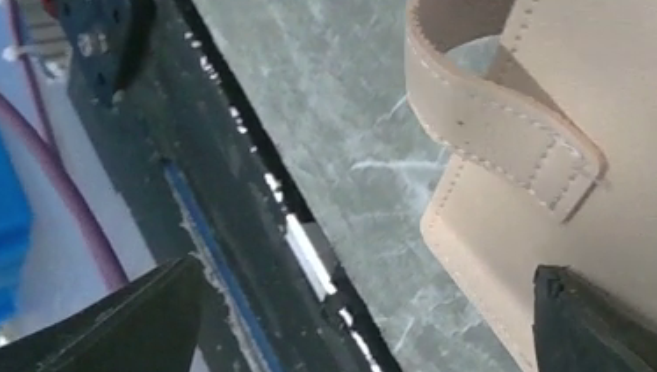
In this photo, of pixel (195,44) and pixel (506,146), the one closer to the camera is pixel (506,146).
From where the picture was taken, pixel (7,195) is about 53.0 cm away.
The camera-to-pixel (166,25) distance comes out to 29.7 cm.
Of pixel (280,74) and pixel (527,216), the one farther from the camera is pixel (280,74).
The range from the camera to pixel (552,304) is 12.1 cm.
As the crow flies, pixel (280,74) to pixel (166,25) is 7.6 cm.
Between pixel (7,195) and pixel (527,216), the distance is 47.0 cm.
